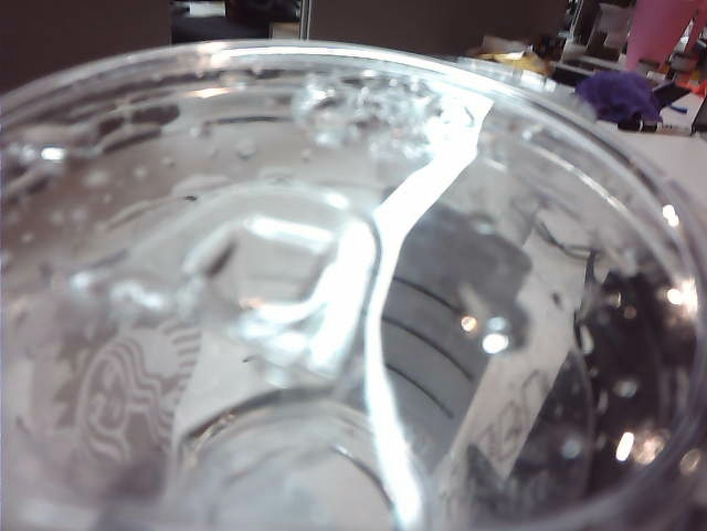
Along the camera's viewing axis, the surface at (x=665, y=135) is 32.0 inches out.
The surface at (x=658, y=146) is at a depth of 29.4 inches.
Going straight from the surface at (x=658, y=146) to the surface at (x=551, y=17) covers 21.7 inches.
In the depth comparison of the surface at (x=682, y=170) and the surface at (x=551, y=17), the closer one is the surface at (x=682, y=170).
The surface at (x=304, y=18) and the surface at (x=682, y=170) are 20.5 inches apart.
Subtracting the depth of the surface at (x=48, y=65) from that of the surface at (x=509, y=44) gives 20.4 inches.
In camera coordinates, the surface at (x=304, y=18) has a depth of 24.1 inches.
